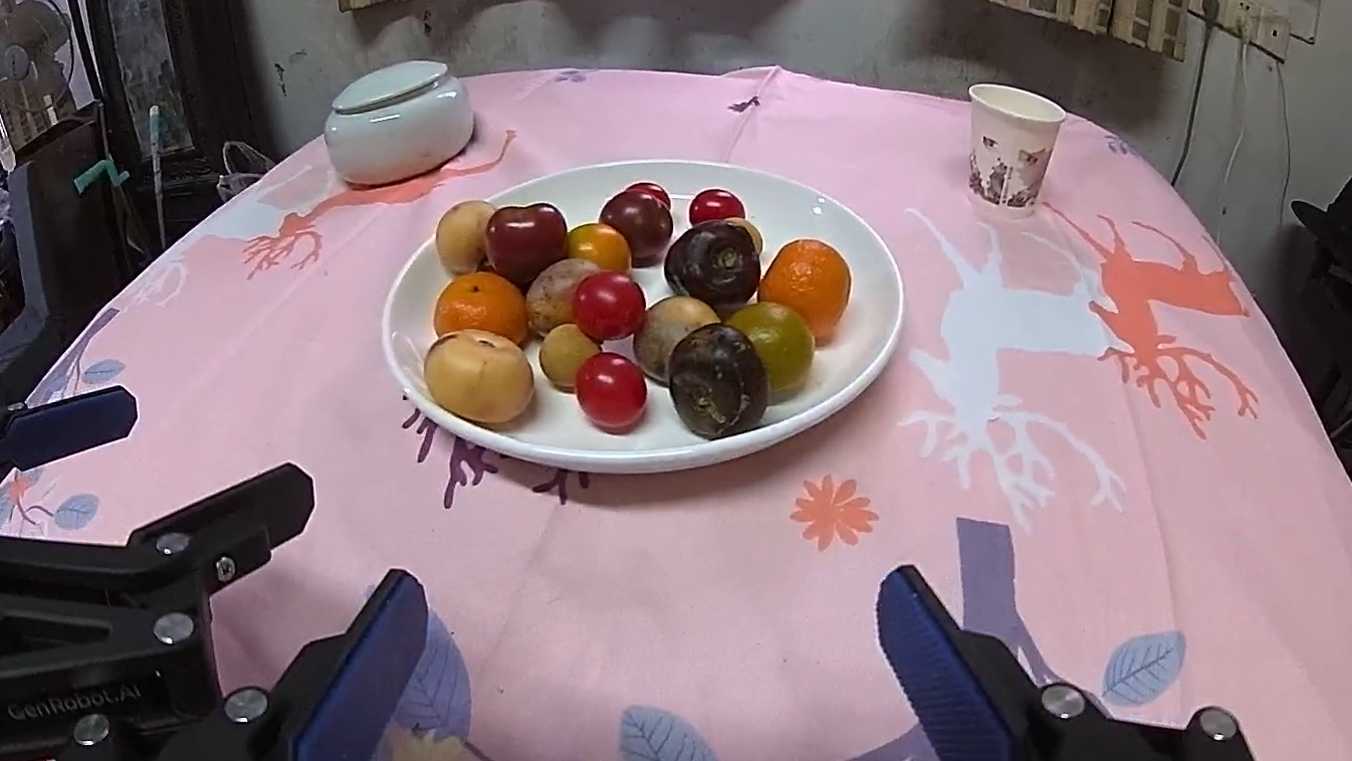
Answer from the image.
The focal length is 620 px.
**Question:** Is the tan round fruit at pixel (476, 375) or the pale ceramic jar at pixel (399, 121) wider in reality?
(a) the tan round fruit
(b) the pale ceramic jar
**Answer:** (b) the pale ceramic jar

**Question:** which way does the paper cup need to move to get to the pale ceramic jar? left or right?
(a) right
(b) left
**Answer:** (b) left

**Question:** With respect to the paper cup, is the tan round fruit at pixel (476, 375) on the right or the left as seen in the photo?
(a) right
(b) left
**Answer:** (b) left

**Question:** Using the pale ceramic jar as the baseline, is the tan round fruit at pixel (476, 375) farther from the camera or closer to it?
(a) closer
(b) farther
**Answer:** (a) closer

